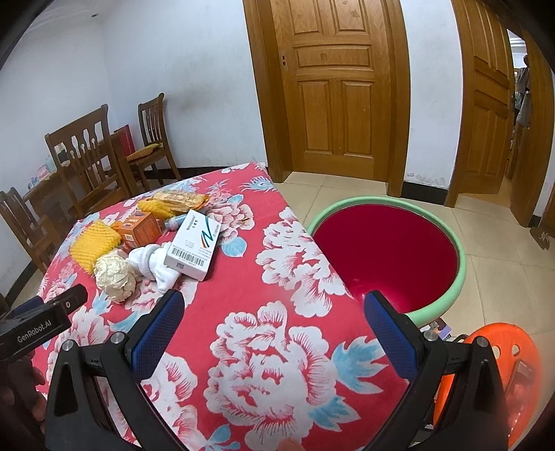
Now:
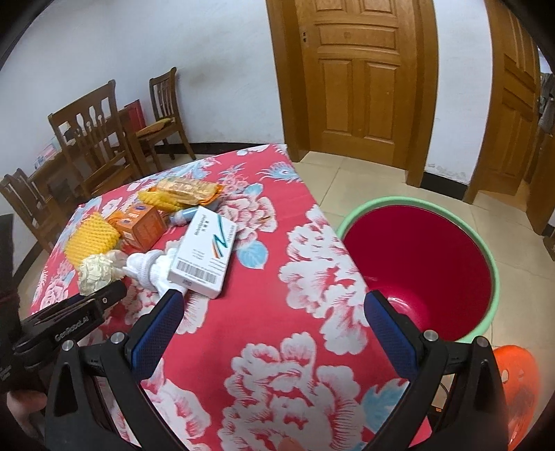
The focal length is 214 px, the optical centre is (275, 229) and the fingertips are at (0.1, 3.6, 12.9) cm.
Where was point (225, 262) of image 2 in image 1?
[211, 251]
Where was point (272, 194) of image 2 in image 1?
[251, 202]
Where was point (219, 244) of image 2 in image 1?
[206, 237]
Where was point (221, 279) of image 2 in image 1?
[207, 264]
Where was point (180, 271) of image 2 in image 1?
[174, 255]
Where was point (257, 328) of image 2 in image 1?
[237, 300]
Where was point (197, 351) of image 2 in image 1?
[187, 322]
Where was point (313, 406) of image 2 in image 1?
[287, 362]
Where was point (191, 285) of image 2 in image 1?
[183, 268]
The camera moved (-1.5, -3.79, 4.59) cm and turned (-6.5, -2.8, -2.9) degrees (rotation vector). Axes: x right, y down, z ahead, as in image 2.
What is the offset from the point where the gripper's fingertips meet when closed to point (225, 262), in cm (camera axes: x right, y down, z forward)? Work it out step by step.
Same point in image 1: (211, 251)
Lens distortion: small
Without the rotation = (211, 251) rotated by (6.5, 2.8, 2.9) degrees = (222, 224)
Disparity in y = 224 - 262 = -38 px
Pixels from centre = 224 - 229 = -5 px
Depth = (focal length * move down - pixels from centre * move ahead) / disparity = (214 * (-3.79) - (-5) * 4.59) / (-38) = (-811.06 - (-22.95)) / (-38) = -788.11 / (-38) = 20.7 cm
Right of the camera ~ -5.0 cm
Down from the camera ~ 3.2 cm
From the fingertips = (right, down, depth) - fingertips = (-5.0, 3.2, 20.7) - (0.1, 3.6, 12.9) = (-5.1, -0.4, 7.8) cm
Between the fingers? no
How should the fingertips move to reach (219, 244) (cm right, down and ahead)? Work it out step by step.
Same point in image 1: (206, 237)
Lens distortion: small
Without the rotation = (206, 237) rotated by (6.5, 2.8, 2.9) degrees = (217, 210)
Disparity in y = 210 - 244 = -34 px
Pixels from centre = 210 - 229 = -19 px
Depth = (focal length * move down - pixels from centre * move ahead) / disparity = (214 * (-3.79) - (-19) * 4.59) / (-34) = (-811.06 - (-87.21)) / (-34) = -723.85 / (-34) = 21.3 cm
Right of the camera = (x - centre x) * depth / focal length = (219 - 275) * 21.3 / 214 = -5.6 cm
Down from the camera = (y - centre y) * depth / focal length = (244 - 229) * 21.3 / 214 = 1.5 cm
From the fingertips = (right, down, depth) - fingertips = (-5.6, 1.5, 21.3) - (0.1, 3.6, 12.9) = (-5.7, -2.1, 8.4) cm
Between the fingers? no
